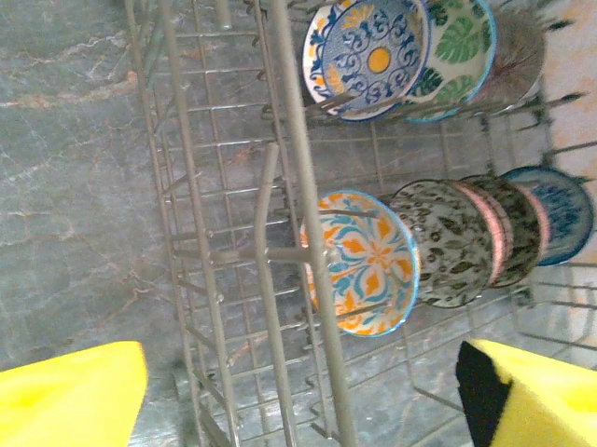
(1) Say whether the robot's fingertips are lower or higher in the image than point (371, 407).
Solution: Higher
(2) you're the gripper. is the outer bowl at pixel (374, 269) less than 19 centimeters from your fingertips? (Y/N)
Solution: N
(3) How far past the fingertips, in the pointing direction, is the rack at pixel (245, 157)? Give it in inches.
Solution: 10.7 inches
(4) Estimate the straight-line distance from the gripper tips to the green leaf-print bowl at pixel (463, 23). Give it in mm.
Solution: 381 millimeters
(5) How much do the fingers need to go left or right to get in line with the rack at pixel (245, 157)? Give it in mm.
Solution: Left by 51 millimeters
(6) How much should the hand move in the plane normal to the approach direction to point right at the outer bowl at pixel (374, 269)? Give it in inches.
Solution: Right by 2.7 inches, down by 4.4 inches
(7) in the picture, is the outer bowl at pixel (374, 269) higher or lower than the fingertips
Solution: Higher
